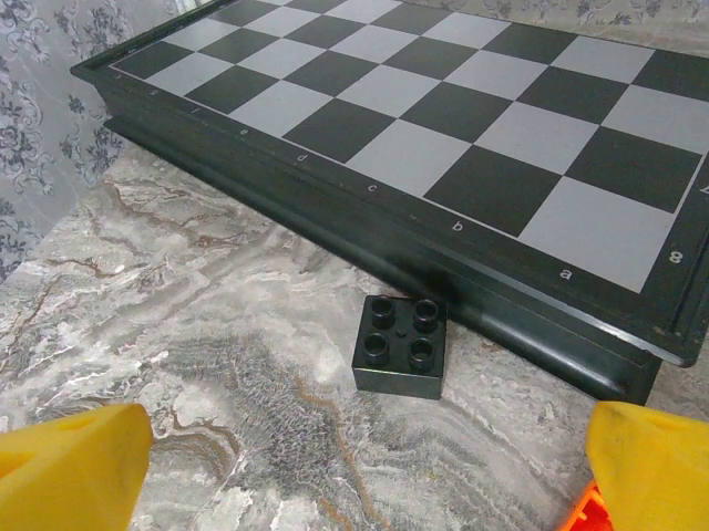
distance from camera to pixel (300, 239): 22 centimetres.
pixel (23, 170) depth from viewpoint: 28 centimetres.
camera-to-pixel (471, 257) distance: 15 centimetres.
